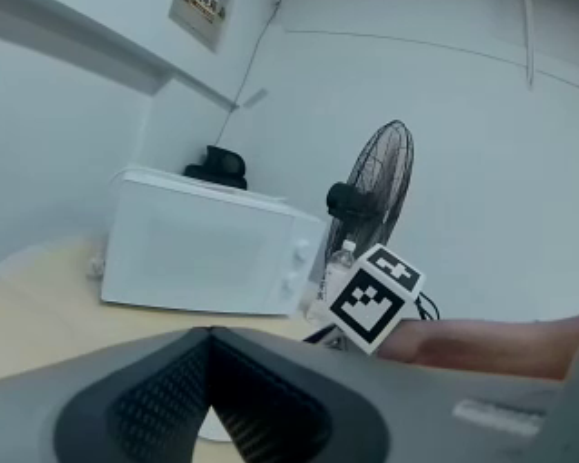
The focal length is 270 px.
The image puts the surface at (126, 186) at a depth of 15.7 inches.
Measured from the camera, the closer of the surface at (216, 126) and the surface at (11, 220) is the surface at (11, 220).
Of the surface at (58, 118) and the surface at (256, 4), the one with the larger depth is the surface at (256, 4).
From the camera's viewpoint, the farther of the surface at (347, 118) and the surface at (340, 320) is the surface at (347, 118).
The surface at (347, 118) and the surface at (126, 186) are 62.2 inches apart.
